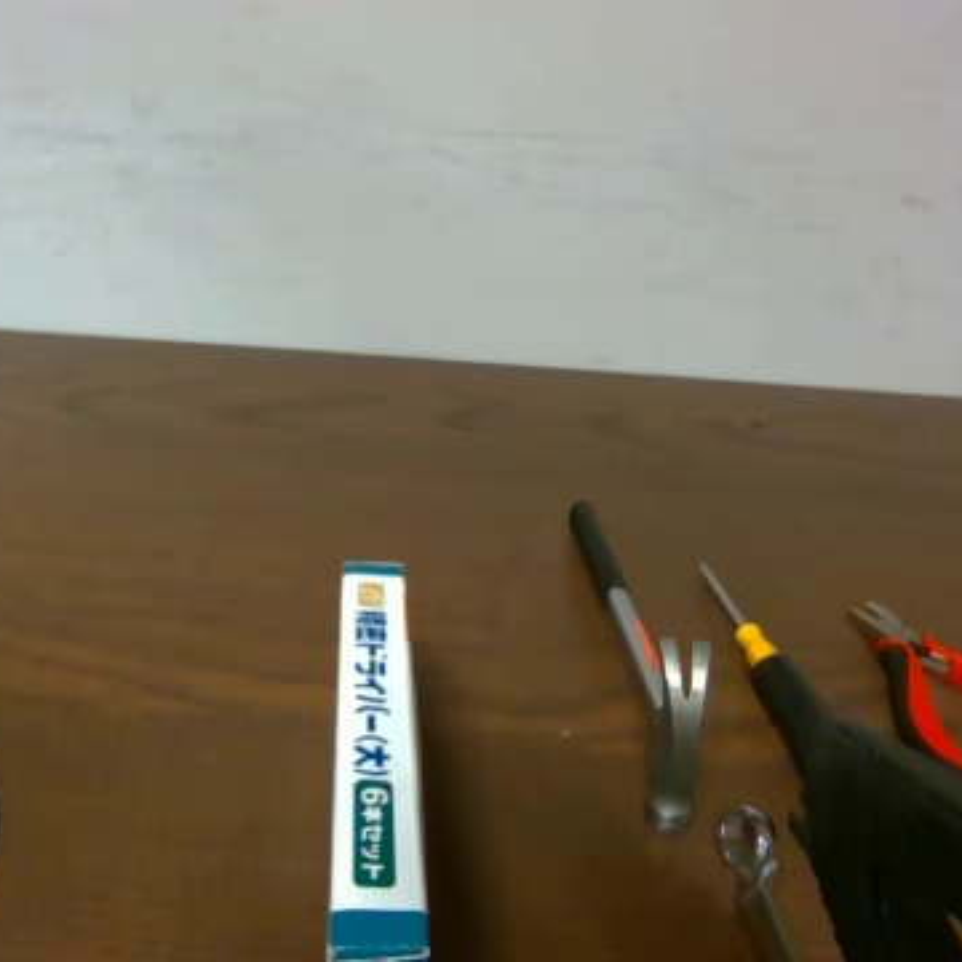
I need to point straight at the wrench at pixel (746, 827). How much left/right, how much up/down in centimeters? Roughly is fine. Go 12 centimeters right and 15 centimeters down.
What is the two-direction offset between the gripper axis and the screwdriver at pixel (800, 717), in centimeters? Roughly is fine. The in-plane displacement from the gripper axis to the screwdriver at pixel (800, 717) amounts to 15 centimeters right and 14 centimeters down.
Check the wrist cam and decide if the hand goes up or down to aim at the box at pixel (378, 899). Move the hand down.
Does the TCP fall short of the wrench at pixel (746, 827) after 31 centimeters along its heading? Nope
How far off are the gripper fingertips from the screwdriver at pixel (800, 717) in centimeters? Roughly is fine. The fingertips are 28 centimeters from the screwdriver at pixel (800, 717).
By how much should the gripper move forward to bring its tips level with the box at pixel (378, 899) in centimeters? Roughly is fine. 5 centimeters in the pointing direction.
